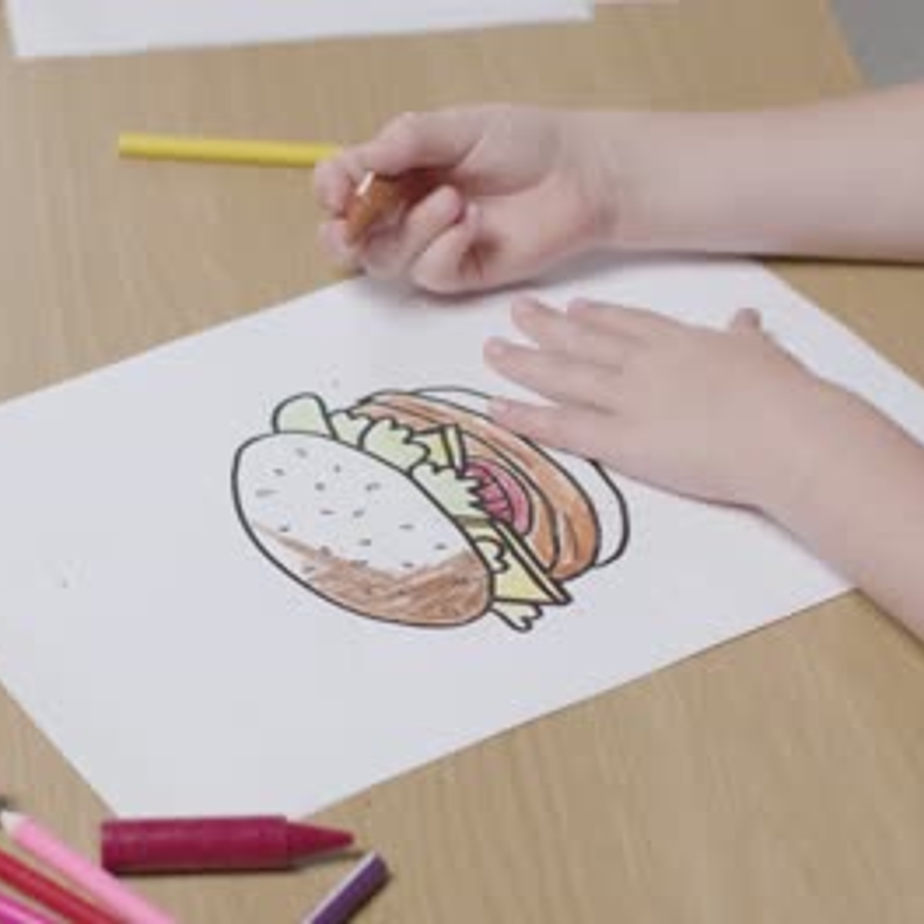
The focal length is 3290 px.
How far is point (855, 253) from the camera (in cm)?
104.3
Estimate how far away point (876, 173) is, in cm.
105.5
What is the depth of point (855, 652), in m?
0.899
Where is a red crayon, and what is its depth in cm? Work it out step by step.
Location: (215, 845)
Endpoints: (103, 845), (348, 841)
Apparent size = √((348 - 103)² + (845 - 841)²) = 245 px
True size ≈ 6.2 cm
Depth = focal length · true size / apparent size = 3290 · 6.2 / 245 = 83.3 cm
